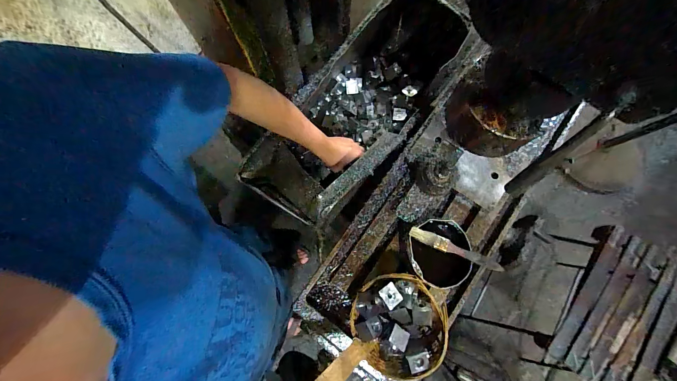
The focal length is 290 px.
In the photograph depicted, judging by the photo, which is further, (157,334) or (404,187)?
(404,187)

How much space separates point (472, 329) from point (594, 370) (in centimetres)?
56.1

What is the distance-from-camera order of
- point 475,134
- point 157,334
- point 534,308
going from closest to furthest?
point 157,334 → point 475,134 → point 534,308

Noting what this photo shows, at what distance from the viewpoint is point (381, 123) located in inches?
26.98

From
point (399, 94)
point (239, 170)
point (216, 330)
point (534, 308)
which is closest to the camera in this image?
point (216, 330)

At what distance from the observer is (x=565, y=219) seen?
4.707ft

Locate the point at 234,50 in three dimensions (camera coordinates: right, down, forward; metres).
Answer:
(-0.186, -0.250, 0.512)

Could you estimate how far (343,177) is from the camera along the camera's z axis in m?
0.517

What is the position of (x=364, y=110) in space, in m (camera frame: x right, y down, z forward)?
(0.061, -0.192, 0.682)

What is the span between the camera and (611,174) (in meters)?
1.439

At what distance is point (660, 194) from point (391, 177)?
1.744m

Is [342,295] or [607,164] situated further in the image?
[607,164]

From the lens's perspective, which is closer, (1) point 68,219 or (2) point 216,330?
(1) point 68,219

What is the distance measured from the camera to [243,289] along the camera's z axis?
1.167 ft

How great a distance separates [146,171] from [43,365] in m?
0.139

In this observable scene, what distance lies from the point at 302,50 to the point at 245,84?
315 mm

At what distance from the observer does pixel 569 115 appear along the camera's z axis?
56.3 cm

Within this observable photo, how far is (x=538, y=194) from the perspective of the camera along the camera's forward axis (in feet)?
4.696

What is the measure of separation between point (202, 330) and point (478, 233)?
1.504ft

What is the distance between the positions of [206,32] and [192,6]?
47mm

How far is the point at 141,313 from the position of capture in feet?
0.669

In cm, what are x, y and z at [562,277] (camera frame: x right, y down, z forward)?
(103.7, 40.2, 132.3)

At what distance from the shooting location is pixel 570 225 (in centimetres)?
143.1
